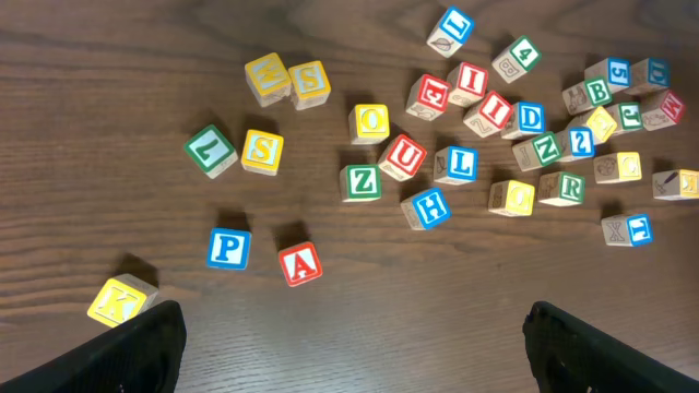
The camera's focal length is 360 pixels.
To crop this photo so the wooden block at [268, 78] is cut out but the cube at [518, 59] stays in, which side should be trimmed: left or right?
=> Left.
If the wooden block at [268, 78] slides right in the image, does the sideways gap between it and the cube at [518, 59] get smaller?
=> Yes.
